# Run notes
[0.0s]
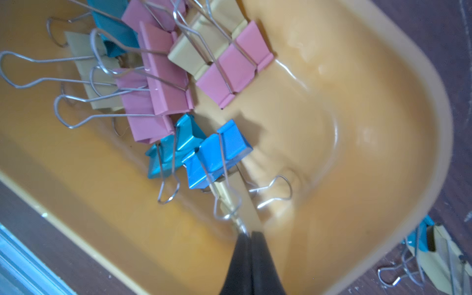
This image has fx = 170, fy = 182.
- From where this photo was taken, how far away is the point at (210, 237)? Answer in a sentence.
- The range from the camera to the point at (210, 237) is 141 millimetres.
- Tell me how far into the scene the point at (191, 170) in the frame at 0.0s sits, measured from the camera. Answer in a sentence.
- The camera sees the point at (191, 170) in the frame at 0.0s at a depth of 127 millimetres.
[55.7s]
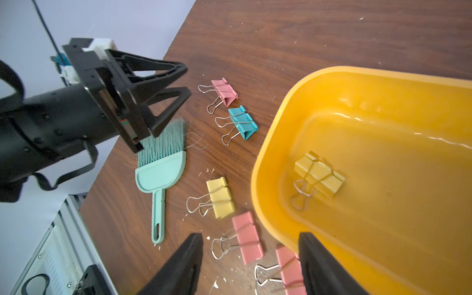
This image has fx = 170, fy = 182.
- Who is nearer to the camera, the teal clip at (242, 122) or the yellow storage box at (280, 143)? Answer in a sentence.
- Out of the teal clip at (242, 122) and the yellow storage box at (280, 143), closest to the camera is the yellow storage box.
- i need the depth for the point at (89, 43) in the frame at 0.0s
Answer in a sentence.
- In camera coordinates, the point at (89, 43) in the frame at 0.0s has a depth of 119 millimetres.
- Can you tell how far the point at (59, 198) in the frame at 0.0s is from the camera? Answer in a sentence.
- The camera is separated from the point at (59, 198) in the frame at 0.0s by 94 millimetres.
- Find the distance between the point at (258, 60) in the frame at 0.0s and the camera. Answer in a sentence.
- Seen from the camera, the point at (258, 60) in the frame at 0.0s lies at a depth of 117 millimetres.
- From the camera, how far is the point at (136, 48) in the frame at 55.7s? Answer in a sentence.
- Measured from the camera, the point at (136, 48) in the frame at 55.7s is 394 millimetres away.
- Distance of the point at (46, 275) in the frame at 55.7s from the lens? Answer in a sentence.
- The camera depth at the point at (46, 275) in the frame at 55.7s is 375 millimetres.
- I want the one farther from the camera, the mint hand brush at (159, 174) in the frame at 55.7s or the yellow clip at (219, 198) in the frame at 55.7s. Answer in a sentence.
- Of the mint hand brush at (159, 174) in the frame at 55.7s and the yellow clip at (219, 198) in the frame at 55.7s, the camera is farther from the mint hand brush.
